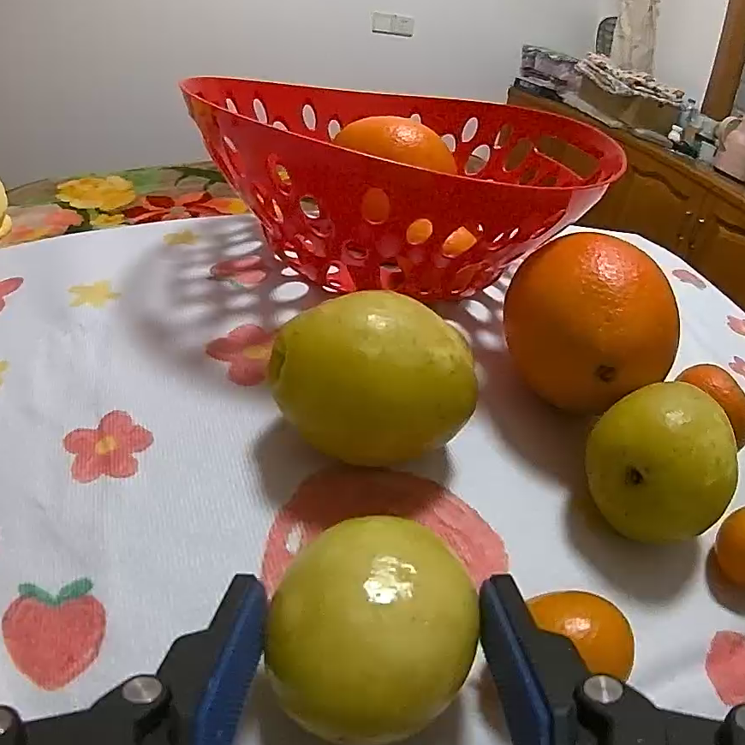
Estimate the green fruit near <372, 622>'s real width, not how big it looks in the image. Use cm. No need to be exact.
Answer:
5 centimetres
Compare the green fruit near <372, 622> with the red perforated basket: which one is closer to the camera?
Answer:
the green fruit
